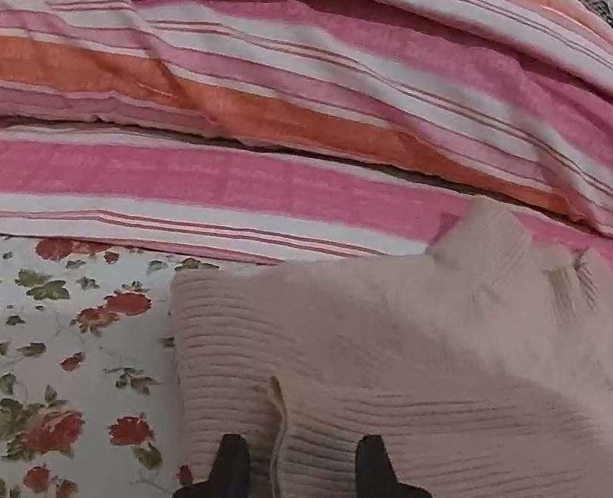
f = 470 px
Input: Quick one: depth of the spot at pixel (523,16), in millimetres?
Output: 265 mm
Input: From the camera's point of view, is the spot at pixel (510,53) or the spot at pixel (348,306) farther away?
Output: the spot at pixel (510,53)
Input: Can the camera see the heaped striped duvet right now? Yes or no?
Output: yes
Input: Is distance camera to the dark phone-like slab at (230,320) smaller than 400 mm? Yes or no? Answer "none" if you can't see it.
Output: none
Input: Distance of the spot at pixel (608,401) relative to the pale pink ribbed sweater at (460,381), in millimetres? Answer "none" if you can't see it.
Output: 83 mm
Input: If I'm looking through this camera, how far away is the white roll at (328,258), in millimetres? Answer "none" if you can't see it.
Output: none
